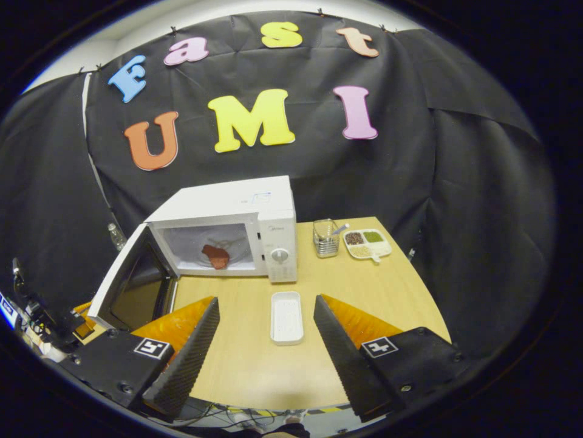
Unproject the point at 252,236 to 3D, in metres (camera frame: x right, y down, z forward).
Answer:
(-0.096, 0.050, 0.472)

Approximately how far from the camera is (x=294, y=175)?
870 millimetres

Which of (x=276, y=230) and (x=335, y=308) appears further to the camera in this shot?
(x=276, y=230)

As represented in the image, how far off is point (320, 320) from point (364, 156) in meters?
0.878

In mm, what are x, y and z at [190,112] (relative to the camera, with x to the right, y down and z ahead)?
(-438, -568, 680)

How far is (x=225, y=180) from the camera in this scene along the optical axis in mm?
860

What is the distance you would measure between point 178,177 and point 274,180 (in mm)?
525

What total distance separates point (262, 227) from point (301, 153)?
21.34 inches

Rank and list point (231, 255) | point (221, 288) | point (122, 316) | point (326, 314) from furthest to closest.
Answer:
point (231, 255)
point (221, 288)
point (122, 316)
point (326, 314)

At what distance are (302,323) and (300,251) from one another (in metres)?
0.306

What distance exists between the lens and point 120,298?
258 millimetres

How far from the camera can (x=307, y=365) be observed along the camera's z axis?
0.981 ft

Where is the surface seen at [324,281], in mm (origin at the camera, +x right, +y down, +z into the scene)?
(102, 207, 541)

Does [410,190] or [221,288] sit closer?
[221,288]

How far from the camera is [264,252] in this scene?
46.8 cm

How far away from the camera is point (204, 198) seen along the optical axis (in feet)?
1.786

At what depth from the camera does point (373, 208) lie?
0.953 metres

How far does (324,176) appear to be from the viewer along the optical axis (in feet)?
2.861

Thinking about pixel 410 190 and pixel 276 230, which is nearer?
pixel 276 230

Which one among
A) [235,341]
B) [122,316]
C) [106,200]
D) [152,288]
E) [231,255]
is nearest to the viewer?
[122,316]

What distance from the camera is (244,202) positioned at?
49.1 cm

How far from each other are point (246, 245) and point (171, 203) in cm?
29.6

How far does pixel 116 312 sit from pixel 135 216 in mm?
883
